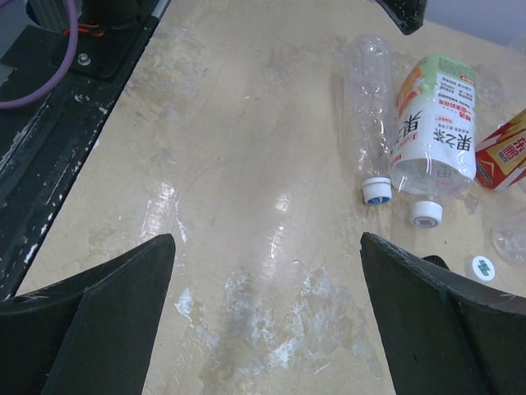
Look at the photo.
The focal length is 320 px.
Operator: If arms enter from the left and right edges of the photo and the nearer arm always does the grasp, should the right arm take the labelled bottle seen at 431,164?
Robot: yes
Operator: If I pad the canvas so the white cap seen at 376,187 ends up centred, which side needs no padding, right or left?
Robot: left
